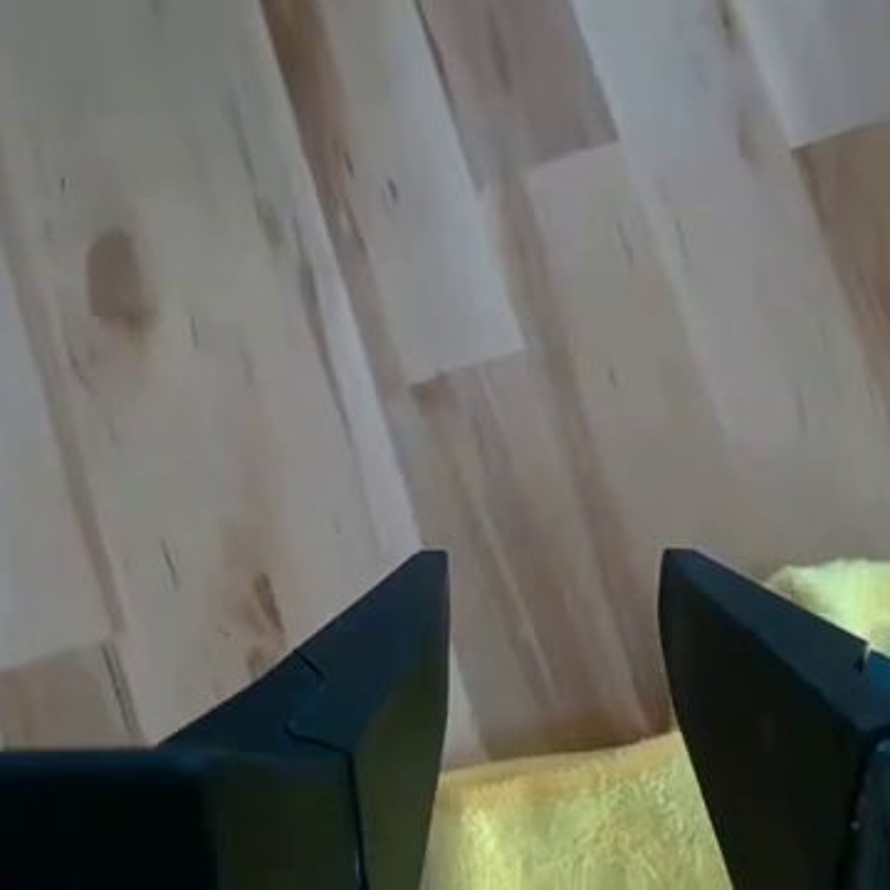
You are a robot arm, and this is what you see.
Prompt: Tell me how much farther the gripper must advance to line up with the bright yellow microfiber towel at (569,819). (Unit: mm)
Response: about 54 millimeters

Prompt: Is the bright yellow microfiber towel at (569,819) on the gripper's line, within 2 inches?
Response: no

